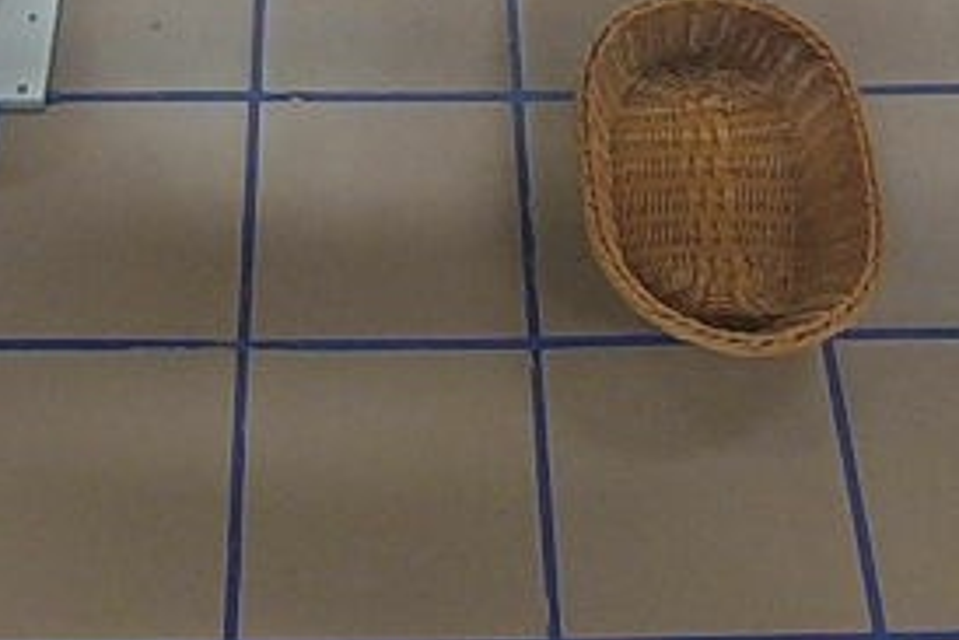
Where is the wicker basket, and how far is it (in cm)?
(750, 225), 109.6 cm
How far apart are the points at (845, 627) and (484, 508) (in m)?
0.275
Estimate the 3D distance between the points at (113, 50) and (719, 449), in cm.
64.4
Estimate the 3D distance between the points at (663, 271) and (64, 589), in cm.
53.6
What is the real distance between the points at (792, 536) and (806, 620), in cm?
6.1
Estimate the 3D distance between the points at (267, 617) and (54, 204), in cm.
40.1
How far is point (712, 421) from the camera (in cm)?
102.7
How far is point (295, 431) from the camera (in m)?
1.029
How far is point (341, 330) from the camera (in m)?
1.067
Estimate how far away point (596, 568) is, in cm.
97.4
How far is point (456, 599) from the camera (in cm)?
96.3
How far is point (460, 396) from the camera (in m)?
1.042
